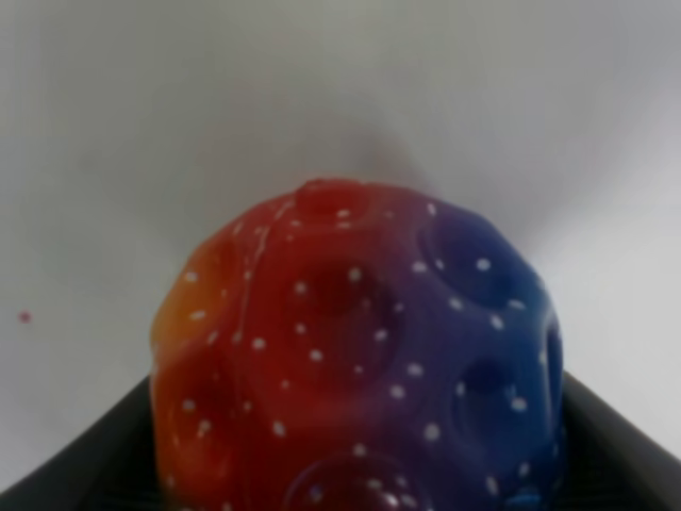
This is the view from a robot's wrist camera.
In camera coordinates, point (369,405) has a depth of 79 mm.
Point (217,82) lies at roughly 132 mm from the camera.
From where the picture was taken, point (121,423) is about 95 mm away.
